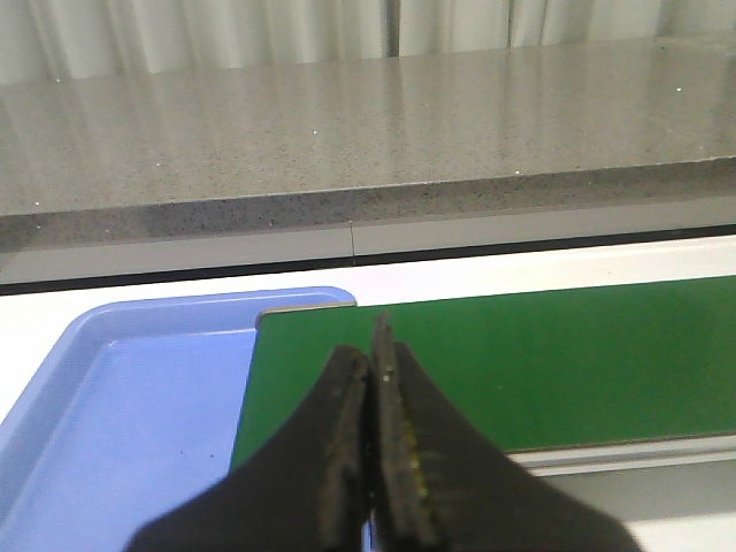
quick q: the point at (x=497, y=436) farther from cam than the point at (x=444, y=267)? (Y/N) N
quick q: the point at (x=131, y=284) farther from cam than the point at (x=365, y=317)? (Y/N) Y
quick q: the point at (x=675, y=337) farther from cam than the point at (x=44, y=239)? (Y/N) N
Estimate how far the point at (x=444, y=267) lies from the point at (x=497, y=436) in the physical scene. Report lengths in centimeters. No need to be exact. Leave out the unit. 30
